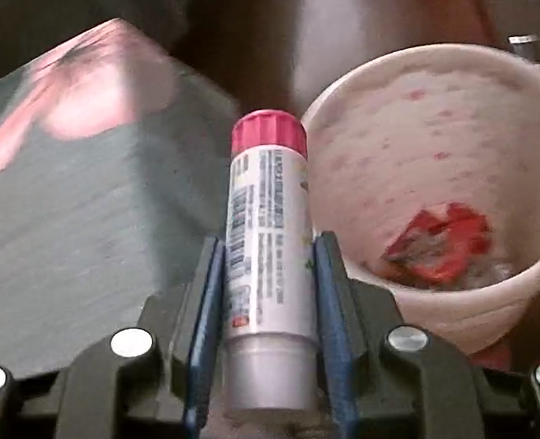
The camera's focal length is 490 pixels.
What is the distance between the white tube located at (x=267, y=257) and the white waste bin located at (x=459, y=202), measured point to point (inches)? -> Around 17.2 inches.
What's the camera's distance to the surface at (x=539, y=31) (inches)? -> The depth is 21.2 inches.
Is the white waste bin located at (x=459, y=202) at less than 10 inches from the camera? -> no
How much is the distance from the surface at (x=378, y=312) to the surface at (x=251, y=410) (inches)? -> Just about 1.3 inches.
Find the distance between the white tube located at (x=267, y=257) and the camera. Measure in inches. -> Approximately 4.3 inches.
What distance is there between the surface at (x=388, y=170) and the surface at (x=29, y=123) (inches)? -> That's roughly 12.8 inches.
